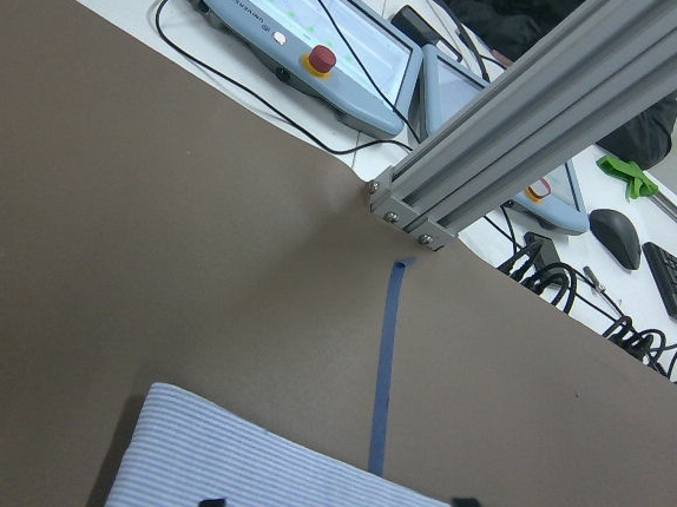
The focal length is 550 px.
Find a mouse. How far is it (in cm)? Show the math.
Location: (612, 229)
Endpoints: (595, 210), (640, 257)
Span in pixels = √((640 − 595)² + (257 − 210)²) = 65 px
Physical span ≈ 9.9 cm
Depth = focal length × physical span ÷ span in pixels = 550 × 9.9 ÷ 65 = 83.8 cm
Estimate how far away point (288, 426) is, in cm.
27.4
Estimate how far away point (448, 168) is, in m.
0.356
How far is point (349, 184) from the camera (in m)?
0.398
